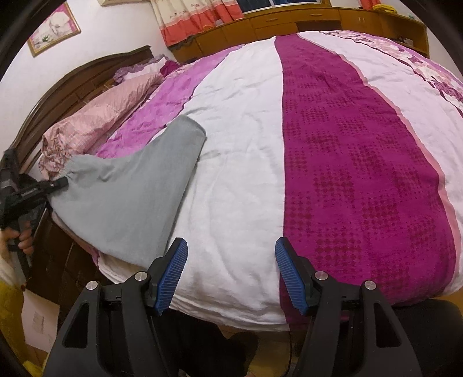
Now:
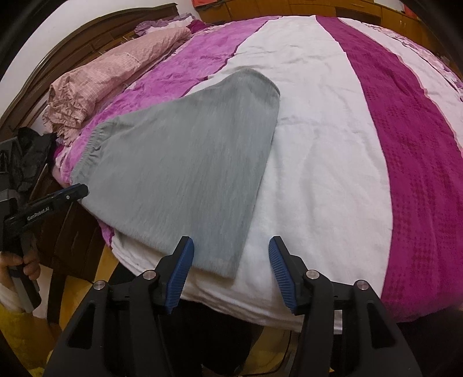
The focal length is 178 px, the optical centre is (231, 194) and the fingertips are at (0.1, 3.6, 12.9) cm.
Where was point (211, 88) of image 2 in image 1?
[158, 139]
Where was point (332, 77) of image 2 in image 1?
[256, 102]
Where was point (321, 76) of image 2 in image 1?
[247, 104]
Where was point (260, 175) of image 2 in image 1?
[177, 200]
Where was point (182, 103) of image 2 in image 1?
[140, 154]
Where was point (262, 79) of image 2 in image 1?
[190, 124]
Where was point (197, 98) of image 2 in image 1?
[149, 148]
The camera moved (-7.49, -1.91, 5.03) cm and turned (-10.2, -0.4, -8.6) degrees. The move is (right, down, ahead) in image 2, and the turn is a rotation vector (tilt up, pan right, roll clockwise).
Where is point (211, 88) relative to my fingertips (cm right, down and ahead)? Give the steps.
Same point in image 1: (158, 139)
Lens distortion: too large to triangulate
Estimated depth ≈ 19.3 cm
Right of the camera ≈ -2.4 cm
Down from the camera ≈ -13.2 cm
Offset = (right, down, depth) - fingertips = (-2.4, -13.2, 19.3) - (0.1, 3.6, 12.9) = (-2.5, -16.8, 6.4) cm
Between the fingers? no
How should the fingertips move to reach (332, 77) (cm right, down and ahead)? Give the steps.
Same point in image 1: (256, 102)
Lens distortion: too large to triangulate
Estimated depth ≈ 18.9 cm
Right of the camera ≈ 14.9 cm
Down from the camera ≈ -17.2 cm
Offset = (right, down, depth) - fingertips = (14.9, -17.2, 18.9) - (0.1, 3.6, 12.9) = (14.8, -20.8, 6.0) cm
Between the fingers? no
